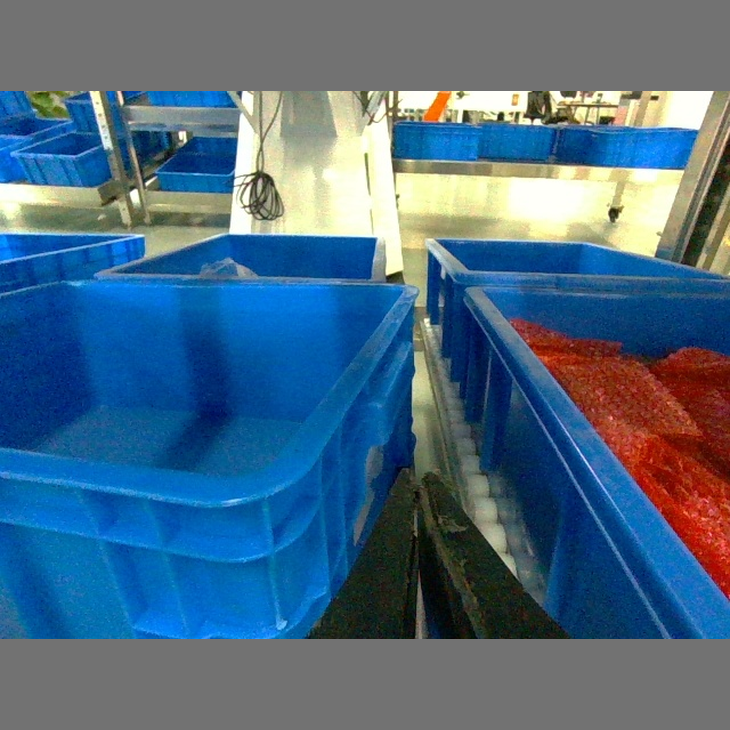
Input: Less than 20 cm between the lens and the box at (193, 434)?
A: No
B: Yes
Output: A
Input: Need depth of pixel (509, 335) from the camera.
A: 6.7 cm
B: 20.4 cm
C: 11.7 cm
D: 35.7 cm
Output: D
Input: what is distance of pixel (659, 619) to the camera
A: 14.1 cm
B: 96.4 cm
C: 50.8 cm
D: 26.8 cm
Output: A
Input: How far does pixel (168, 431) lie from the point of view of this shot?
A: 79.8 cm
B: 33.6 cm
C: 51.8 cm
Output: C
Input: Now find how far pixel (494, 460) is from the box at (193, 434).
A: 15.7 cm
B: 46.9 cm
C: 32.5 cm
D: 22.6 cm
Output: C
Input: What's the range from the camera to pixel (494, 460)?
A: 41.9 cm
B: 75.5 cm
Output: A
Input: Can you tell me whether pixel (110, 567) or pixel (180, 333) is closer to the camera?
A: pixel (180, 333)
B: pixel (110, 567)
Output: B
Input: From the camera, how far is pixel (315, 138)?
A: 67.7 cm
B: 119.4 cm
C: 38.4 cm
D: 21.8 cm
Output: B
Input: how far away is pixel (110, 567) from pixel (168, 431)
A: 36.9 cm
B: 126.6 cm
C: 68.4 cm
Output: A
